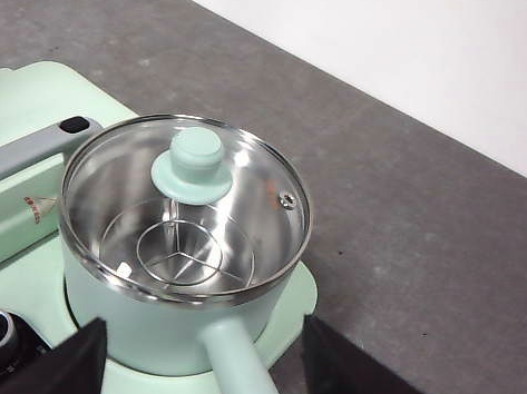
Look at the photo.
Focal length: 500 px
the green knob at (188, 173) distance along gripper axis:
16.9 cm
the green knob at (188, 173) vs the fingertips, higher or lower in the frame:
higher
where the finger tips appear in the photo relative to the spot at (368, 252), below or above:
below
